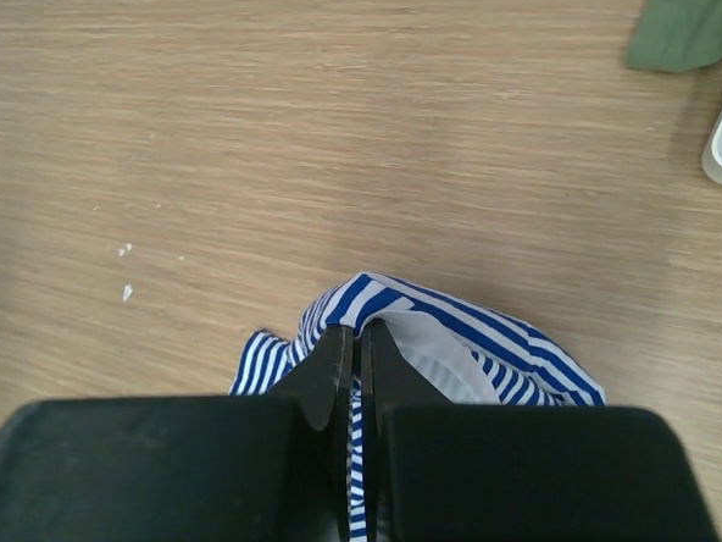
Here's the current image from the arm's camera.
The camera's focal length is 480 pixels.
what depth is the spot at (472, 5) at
Around 0.370 meters.

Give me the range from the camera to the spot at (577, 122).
Around 0.338 meters.

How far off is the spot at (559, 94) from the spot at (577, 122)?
Around 0.025 meters.

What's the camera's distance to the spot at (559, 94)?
Around 0.344 meters.

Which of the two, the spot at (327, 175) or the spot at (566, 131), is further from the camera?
The spot at (327, 175).

